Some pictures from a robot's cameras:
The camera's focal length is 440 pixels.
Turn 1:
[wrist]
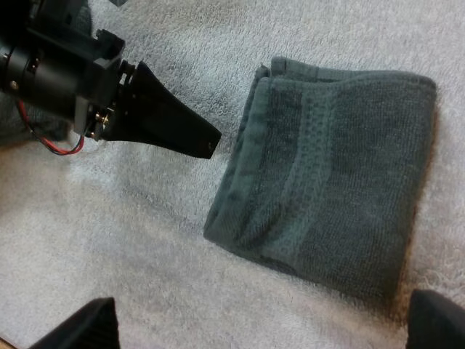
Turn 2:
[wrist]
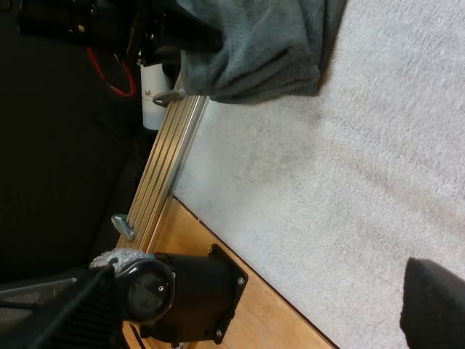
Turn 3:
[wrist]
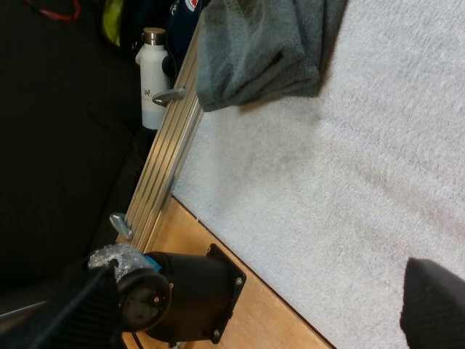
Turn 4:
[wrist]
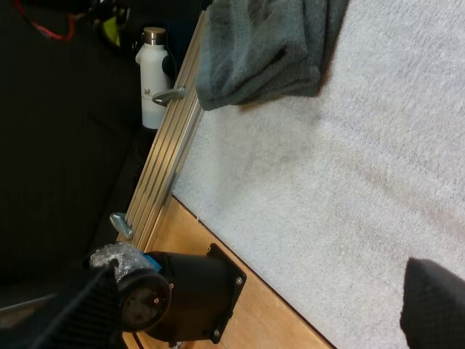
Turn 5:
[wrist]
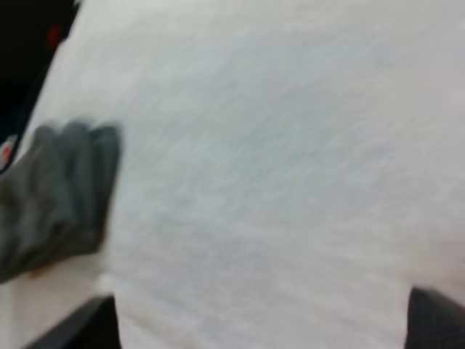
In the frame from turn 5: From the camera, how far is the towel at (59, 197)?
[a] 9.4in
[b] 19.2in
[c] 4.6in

[b]

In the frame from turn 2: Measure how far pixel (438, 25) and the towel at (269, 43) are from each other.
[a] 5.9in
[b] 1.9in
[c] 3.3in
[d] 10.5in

[a]

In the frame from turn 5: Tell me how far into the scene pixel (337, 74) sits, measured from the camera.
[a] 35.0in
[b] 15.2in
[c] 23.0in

[b]

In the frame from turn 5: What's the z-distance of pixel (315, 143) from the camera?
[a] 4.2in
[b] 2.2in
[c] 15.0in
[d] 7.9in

[c]

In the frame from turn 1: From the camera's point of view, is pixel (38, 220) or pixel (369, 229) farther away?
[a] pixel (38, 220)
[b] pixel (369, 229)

[a]

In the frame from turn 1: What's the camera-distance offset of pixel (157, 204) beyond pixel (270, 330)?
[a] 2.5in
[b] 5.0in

[a]

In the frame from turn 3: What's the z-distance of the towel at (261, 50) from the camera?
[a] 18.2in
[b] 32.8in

[a]

